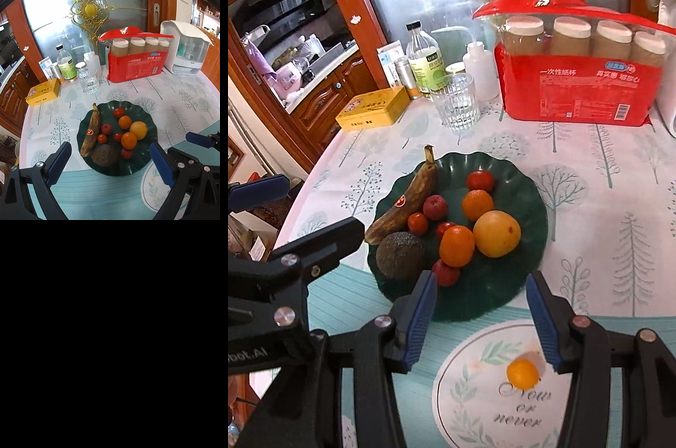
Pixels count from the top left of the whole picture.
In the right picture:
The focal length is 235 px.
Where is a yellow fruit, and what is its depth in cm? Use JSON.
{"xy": [497, 234], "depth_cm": 24.8}
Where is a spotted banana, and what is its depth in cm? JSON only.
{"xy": [407, 204], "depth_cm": 30.6}
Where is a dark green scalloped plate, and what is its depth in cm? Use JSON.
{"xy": [530, 197], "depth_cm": 29.6}
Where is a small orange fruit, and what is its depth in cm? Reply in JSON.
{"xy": [522, 373], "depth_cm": 19.1}
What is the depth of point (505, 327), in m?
0.241
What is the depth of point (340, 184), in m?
0.409
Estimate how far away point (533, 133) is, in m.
0.383
